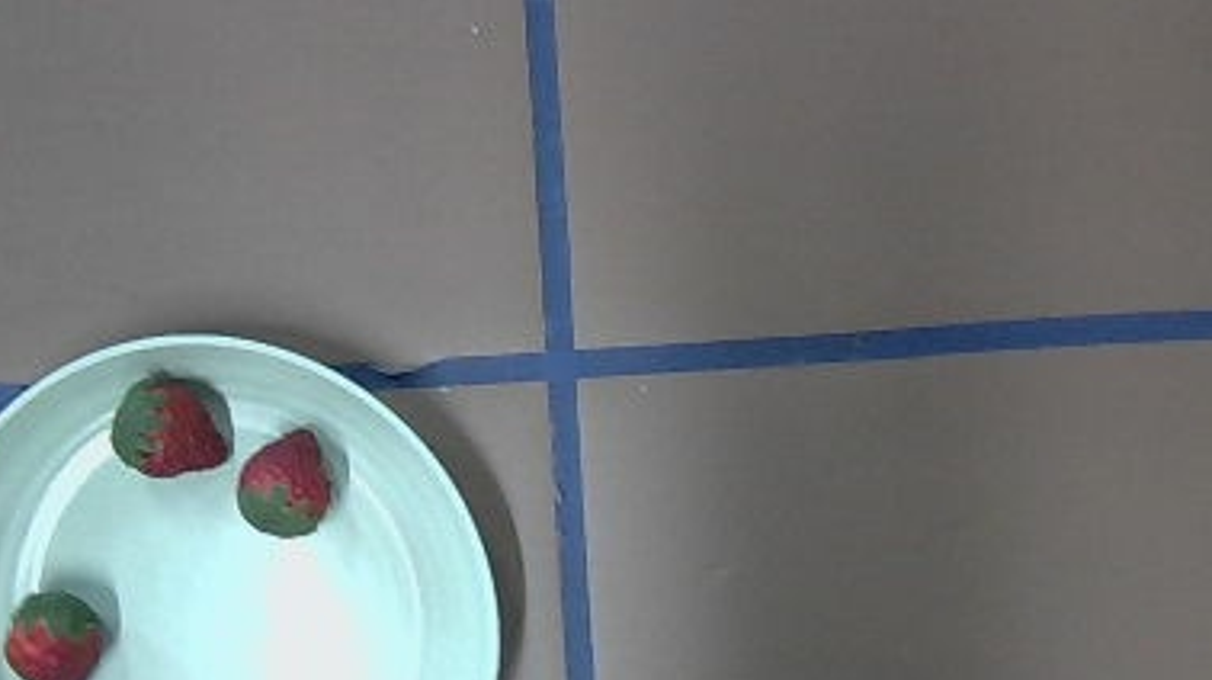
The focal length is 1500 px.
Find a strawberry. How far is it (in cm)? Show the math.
Position in the image: (283, 482)
Endpoints: (264, 445), (307, 531)
Size in the image = sqrt((307 - 264)**2 + (531 - 445)**2) = 96 px
Physical size ~ 3.2 cm
Distance = focal length * physical size / size in the image = 1500 * 3.2 / 96 = 50.0 cm
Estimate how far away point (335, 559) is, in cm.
51.5
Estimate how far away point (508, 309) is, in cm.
50.7
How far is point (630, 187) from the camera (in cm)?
49.9
